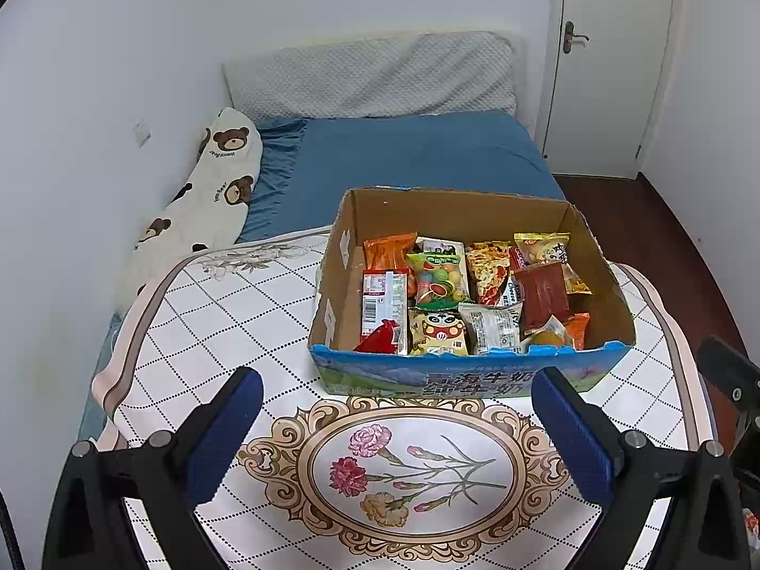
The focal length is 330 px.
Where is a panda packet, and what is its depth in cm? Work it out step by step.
Location: (438, 335)
Endpoints: (409, 332), (465, 332)
Apparent span = 465 - 409 = 56 px
Physical span ~ 6.5 cm
Depth = focal length * physical span / apparent span = 330 * 6.5 / 56 = 38.3 cm
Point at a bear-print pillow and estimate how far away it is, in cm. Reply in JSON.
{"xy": [205, 199], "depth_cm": 105.3}
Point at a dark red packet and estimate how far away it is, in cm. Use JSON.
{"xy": [542, 292], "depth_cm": 36.9}
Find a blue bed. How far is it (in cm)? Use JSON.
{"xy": [415, 156], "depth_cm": 123.6}
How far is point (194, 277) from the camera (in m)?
0.44
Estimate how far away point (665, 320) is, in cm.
39.7
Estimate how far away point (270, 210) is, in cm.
110.6
